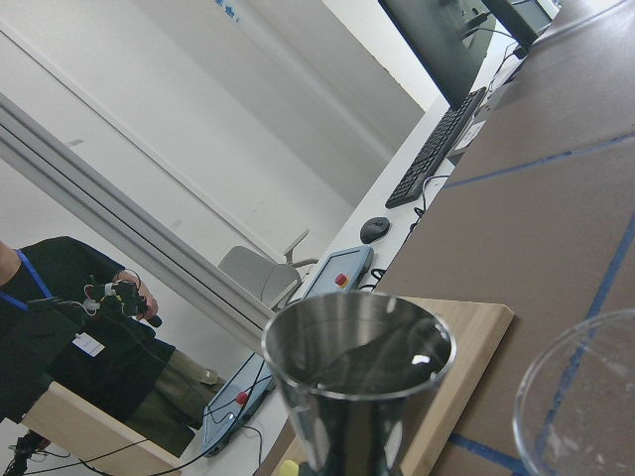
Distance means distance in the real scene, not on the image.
distance from the spot at pixel (481,404) to the spot at pixel (13,28) = 2820mm
the spot at pixel (250,246)–the spot at pixel (210,382) distance = 1084mm
the spot at pixel (210,382) distance from viewpoint = 1717mm
